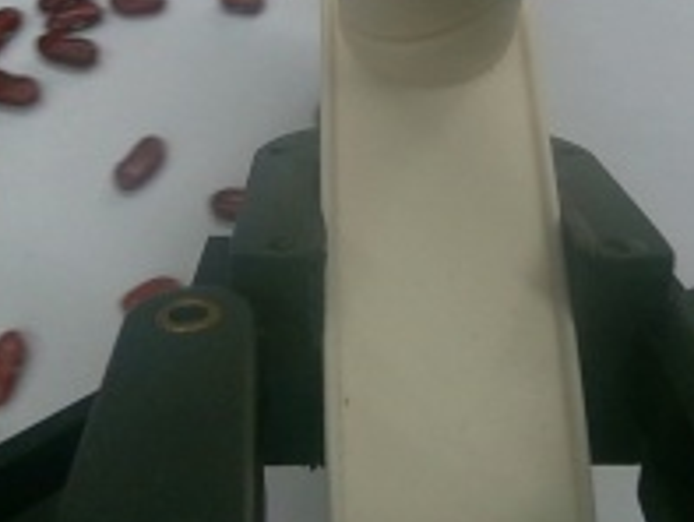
The z-distance from the camera to pixel (325, 142) is 0.090 m.
Going straight from pixel (170, 386) to pixel (290, 164) covers 0.041 m.
In camera coordinates, pixel (163, 315) has a depth of 0.075 m.
Between pixel (290, 164) and pixel (170, 386), the one that comes first in depth is pixel (170, 386).
The Euclidean distance from pixel (325, 142) to pixel (632, 340) measures 0.040 m.
Seen from the camera, pixel (632, 340) lies at a depth of 0.080 m.
The camera sees pixel (431, 301) at a depth of 0.082 m.
